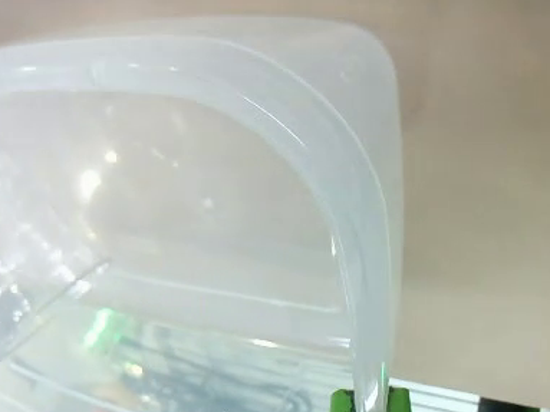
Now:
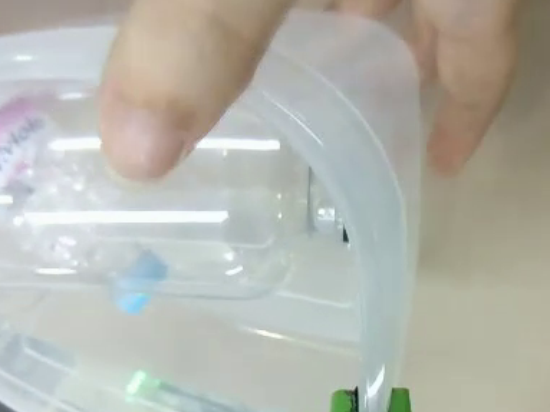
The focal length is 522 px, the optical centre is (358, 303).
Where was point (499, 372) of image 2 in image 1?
[503, 265]
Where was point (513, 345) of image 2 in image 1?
[520, 224]
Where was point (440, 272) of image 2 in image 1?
[429, 126]
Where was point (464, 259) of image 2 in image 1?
[458, 106]
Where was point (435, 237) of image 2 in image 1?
[422, 80]
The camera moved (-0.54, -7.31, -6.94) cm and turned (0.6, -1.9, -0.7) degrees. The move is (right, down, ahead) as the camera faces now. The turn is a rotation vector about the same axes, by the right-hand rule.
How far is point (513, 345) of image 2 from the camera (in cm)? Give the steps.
Same point in image 1: (520, 224)
Lens distortion: too large to triangulate
Depth by eye: about 36.6 cm
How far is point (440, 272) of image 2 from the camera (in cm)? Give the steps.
Same point in image 1: (429, 126)
Lens distortion: too large to triangulate
Depth by eye: about 34.3 cm
